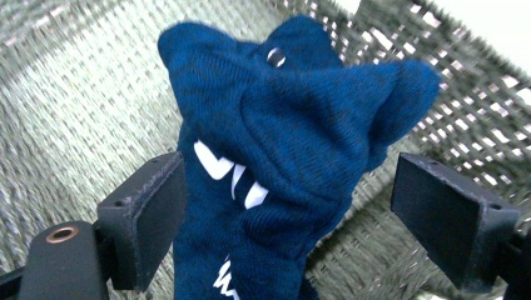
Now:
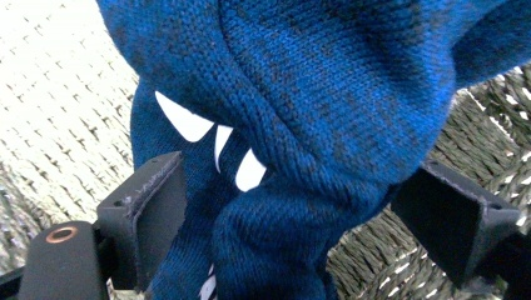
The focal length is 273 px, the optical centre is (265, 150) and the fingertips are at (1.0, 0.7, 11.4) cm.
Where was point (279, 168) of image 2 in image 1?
[268, 186]
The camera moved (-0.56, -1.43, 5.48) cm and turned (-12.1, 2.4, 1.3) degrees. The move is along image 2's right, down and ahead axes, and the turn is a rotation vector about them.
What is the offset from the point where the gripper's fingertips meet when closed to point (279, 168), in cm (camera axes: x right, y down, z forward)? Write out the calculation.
Match in image 1: (268, 186)
Lens distortion: small
Without the rotation = (268, 186) rotated by (12.1, -2.4, -1.3) degrees = (257, 128)
Parallax in y = 128 - 168 = -40 px
Pixels from centre = 128 - 150 = -22 px
Depth = (focal length * move down - pixels from centre * move ahead) / parallax = (273 * (-1.43) - (-22) * 5.48) / (-40) = (-390.39 - (-120.56)) / (-40) = -269.83 / (-40) = 6.7 cm
Right of the camera = (x - centre x) * depth / focal length = (279 - 265) * 6.7 / 273 = 0.3 cm
Down from the camera = (y - centre y) * depth / focal length = (168 - 150) * 6.7 / 273 = 0.4 cm
From the fingertips = (right, down, depth) - fingertips = (0.3, 0.4, 6.7) - (1.0, 0.7, 11.4) = (-0.7, -0.3, -4.7) cm
Between the fingers? maybe
